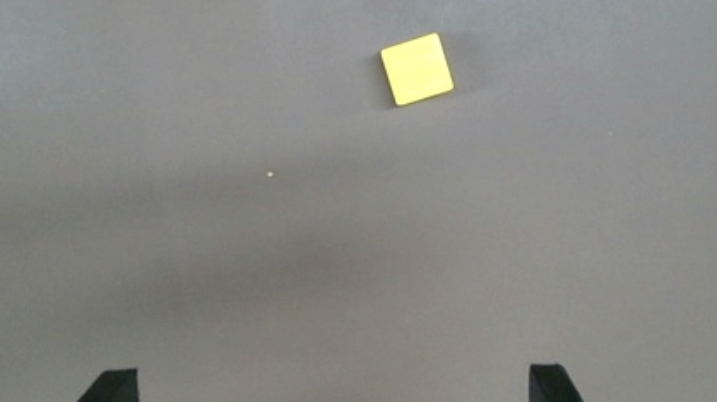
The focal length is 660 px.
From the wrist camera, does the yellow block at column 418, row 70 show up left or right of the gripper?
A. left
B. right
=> B. right
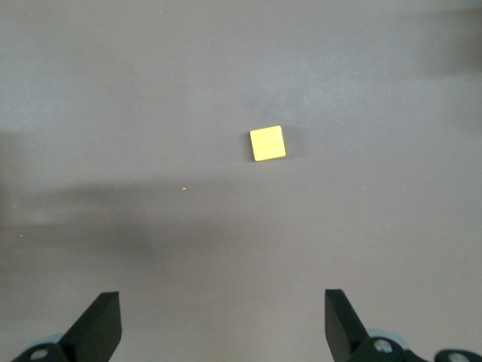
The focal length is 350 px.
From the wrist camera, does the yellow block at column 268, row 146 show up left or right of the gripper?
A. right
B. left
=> A. right
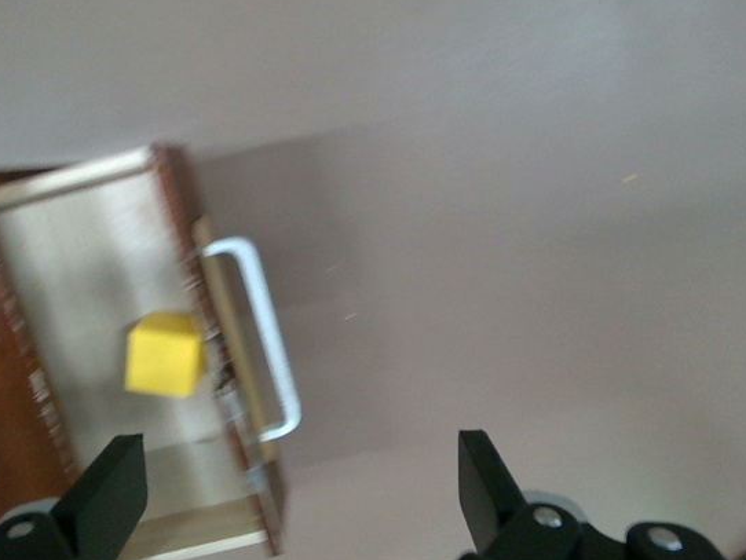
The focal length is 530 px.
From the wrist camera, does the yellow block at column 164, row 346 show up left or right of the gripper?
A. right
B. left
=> B. left
